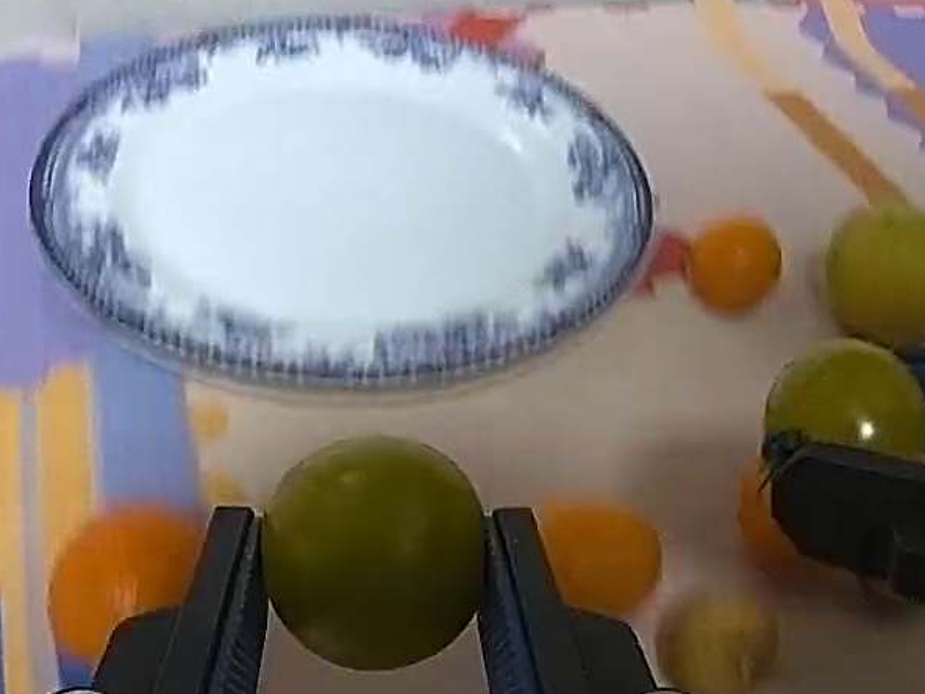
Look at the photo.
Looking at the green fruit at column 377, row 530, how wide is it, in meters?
0.026 meters.
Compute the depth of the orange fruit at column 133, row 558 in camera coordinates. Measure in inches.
7.4 inches.
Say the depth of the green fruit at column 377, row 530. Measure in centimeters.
10.5 centimeters.
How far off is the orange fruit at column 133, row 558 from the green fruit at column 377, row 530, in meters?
0.101 meters.
